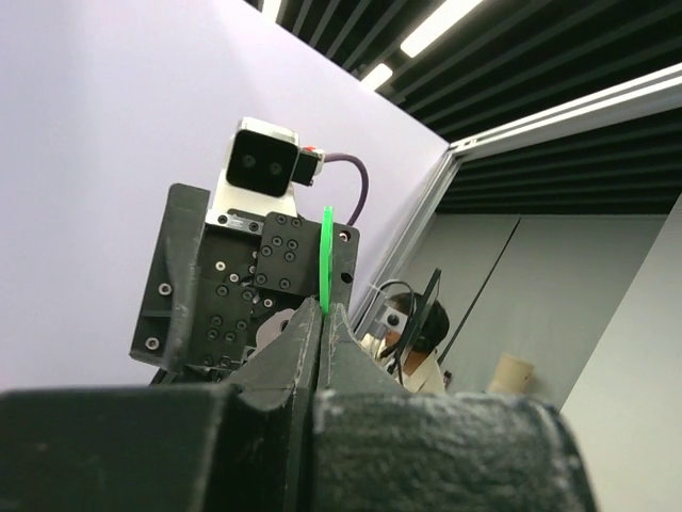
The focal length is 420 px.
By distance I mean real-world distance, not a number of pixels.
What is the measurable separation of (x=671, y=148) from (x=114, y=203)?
2.935 meters

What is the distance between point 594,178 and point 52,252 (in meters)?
3.468

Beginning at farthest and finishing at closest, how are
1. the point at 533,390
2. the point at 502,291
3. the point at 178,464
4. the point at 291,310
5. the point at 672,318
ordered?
the point at 502,291, the point at 533,390, the point at 672,318, the point at 291,310, the point at 178,464

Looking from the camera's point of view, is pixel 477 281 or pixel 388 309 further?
pixel 477 281

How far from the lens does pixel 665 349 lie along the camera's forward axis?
2.183m

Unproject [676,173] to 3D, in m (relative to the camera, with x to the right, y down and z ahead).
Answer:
(2.170, -0.561, 2.662)

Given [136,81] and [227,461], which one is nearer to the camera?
[227,461]

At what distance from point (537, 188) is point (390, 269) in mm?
3451

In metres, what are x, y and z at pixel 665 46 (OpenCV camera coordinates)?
(1.513, -0.991, 1.921)

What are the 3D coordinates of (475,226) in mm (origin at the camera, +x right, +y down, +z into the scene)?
(1519, -377, 4637)

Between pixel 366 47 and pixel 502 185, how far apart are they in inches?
73.71

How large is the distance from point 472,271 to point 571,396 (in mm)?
1916

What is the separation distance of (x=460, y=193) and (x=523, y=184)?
89.0cm

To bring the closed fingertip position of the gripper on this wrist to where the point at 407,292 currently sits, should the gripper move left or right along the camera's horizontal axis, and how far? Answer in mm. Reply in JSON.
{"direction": "right", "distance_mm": 138}

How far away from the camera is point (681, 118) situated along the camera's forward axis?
227.3 centimetres

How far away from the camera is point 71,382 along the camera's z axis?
720 millimetres

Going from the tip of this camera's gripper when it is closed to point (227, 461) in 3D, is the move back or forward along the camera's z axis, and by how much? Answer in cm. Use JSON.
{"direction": "back", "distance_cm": 10.9}

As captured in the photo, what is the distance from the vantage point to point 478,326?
3.745 m

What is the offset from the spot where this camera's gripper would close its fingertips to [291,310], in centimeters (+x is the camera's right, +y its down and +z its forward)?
(-2.5, 1.5, 11.6)

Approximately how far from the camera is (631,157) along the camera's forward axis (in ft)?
8.762

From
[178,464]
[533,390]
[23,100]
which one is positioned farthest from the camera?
[533,390]

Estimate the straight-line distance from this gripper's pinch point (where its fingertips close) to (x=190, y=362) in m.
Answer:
0.120

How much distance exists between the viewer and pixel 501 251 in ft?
13.343

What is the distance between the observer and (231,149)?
26.4 cm

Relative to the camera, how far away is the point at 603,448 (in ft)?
7.067

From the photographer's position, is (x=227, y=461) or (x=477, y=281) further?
(x=477, y=281)

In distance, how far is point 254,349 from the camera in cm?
25.4
